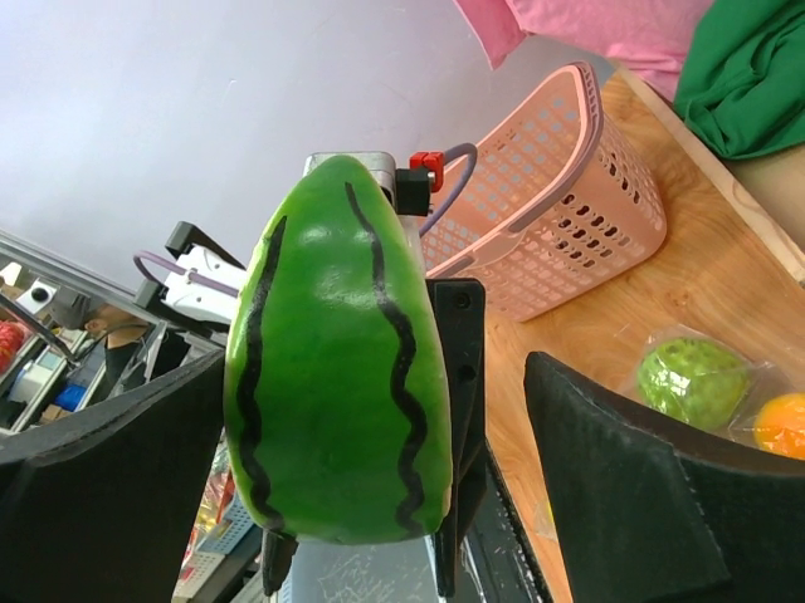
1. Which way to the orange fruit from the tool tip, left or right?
Right.
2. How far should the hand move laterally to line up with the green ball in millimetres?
Right by 228 millimeters.
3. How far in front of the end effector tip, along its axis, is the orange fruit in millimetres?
65 millimeters.
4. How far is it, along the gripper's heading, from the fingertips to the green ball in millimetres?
109 millimeters.
